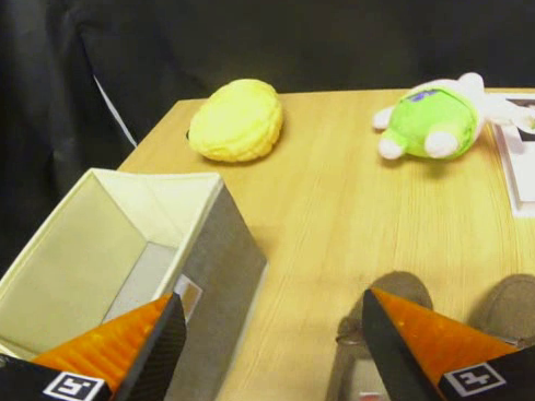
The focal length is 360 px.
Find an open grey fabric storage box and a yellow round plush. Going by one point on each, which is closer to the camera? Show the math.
Open grey fabric storage box: at (129, 267), depth ≈ 45.1 cm
Yellow round plush: at (236, 120), depth ≈ 54.9 cm
Depths: 45.1 < 54.9
Closer to the camera: open grey fabric storage box
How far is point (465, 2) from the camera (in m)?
0.570
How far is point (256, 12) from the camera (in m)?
0.761
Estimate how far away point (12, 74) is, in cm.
79.3
